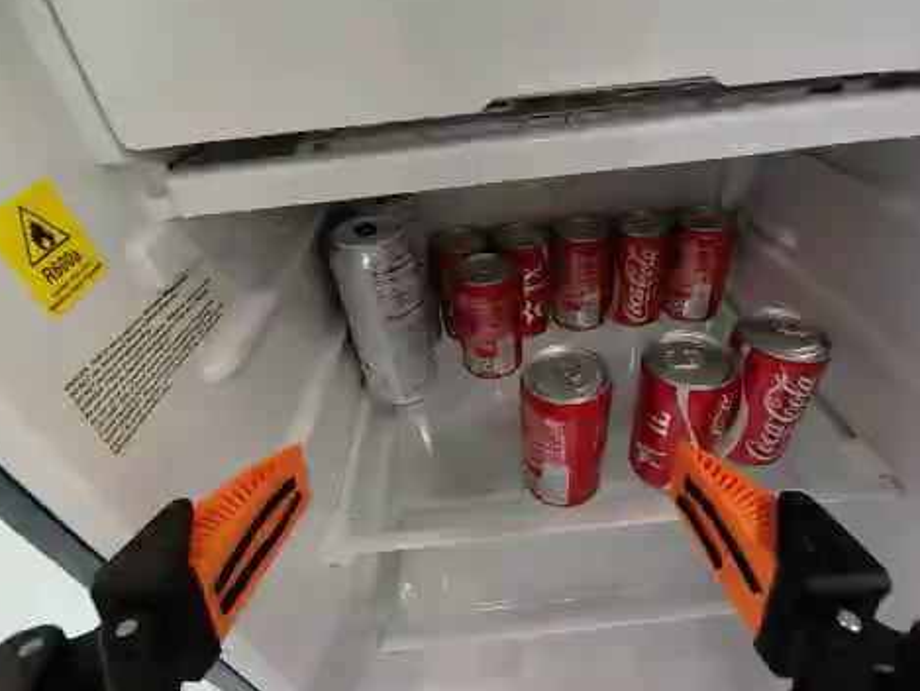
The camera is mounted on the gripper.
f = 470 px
Say the depth of the tall silver metal can. Report lengths in centimetres. No need to be exact.
36 cm

I'm curious how wide the tall silver metal can is. Report lengths in centimetres. No need to be exact.
7 cm

How long is the tall silver metal can in centimetres? No need to be exact.
16 cm

